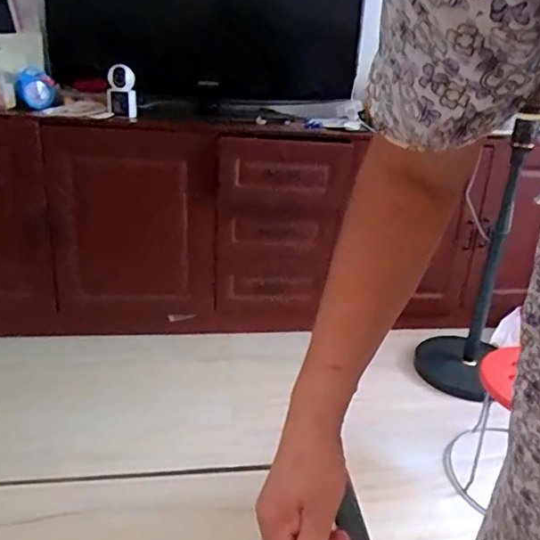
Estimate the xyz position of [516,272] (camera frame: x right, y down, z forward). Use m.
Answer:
(0.823, 0.007, 1.721)

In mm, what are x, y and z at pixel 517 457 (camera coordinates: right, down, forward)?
(239, 181, 494)

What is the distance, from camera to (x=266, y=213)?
5.361 ft

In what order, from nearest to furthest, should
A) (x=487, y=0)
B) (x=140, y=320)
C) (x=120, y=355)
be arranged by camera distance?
(x=487, y=0)
(x=120, y=355)
(x=140, y=320)

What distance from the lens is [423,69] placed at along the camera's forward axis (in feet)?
0.840

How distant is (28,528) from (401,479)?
1.090m

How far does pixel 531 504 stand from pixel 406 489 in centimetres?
88.8

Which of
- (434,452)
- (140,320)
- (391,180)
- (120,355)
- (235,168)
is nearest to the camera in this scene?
(391,180)

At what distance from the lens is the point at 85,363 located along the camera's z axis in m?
1.741

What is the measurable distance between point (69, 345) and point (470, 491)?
1.306 m

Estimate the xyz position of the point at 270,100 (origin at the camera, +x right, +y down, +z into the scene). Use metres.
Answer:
(0.003, -0.633, 1.983)

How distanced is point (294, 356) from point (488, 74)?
1.656m

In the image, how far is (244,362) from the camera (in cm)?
182.7

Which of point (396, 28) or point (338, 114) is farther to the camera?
point (338, 114)

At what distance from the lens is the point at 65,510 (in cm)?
45.6

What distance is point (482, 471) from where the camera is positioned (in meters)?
1.225

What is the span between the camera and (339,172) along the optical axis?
1.724 m

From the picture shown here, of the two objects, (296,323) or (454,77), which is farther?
(296,323)

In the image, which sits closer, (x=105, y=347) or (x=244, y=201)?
(x=244, y=201)

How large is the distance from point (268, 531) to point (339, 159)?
1.469 meters

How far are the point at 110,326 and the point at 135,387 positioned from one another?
1.230 ft

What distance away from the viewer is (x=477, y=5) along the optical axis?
0.662ft

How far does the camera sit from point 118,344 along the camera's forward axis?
6.032 ft
